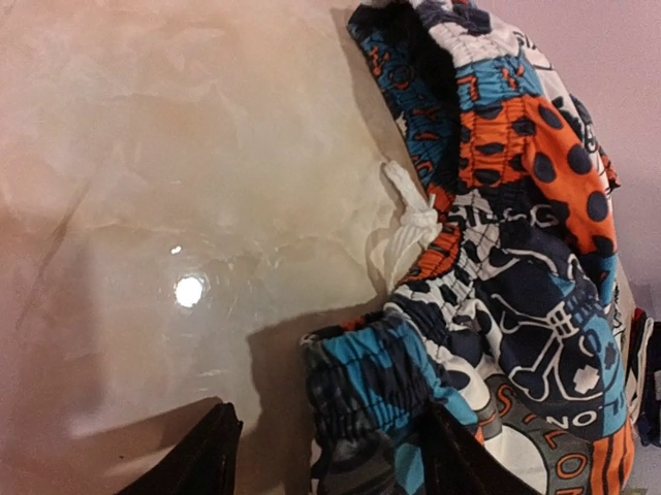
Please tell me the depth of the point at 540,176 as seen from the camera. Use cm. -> 11.7 cm.
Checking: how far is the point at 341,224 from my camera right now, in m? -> Close to 0.131 m.
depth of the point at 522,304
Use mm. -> 133 mm from the camera.
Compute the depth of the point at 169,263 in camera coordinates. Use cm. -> The camera is 9.5 cm from the point at 169,263.
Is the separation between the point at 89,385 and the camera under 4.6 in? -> Yes
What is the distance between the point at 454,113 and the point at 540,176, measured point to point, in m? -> approx 0.050 m
